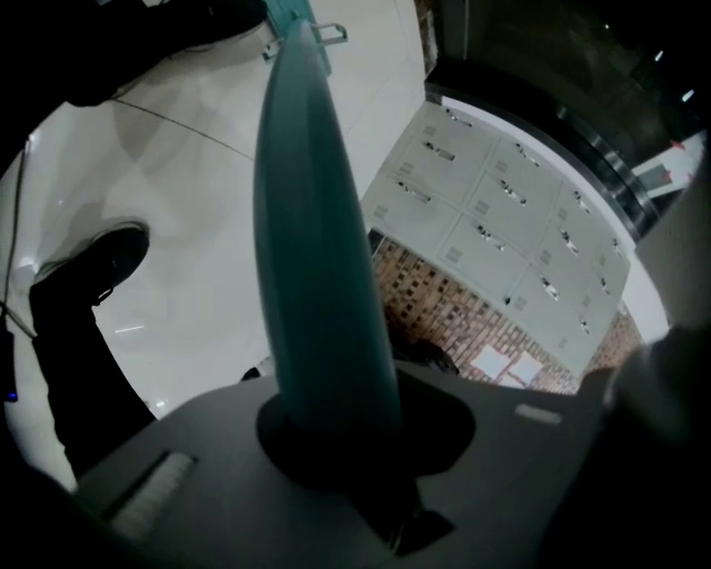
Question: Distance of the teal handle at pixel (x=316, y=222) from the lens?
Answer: 2.5 inches.

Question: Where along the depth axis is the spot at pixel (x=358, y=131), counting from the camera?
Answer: 19.9 inches.

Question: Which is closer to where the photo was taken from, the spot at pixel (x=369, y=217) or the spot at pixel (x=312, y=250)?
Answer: The spot at pixel (x=312, y=250).

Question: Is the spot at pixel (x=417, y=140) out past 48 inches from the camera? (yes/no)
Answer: No.

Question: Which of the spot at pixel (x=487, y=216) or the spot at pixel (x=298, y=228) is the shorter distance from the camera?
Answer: The spot at pixel (x=298, y=228).

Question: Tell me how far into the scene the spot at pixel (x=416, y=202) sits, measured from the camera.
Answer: 28.9 inches.

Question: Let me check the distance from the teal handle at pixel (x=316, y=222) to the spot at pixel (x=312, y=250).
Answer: 0.5 inches.

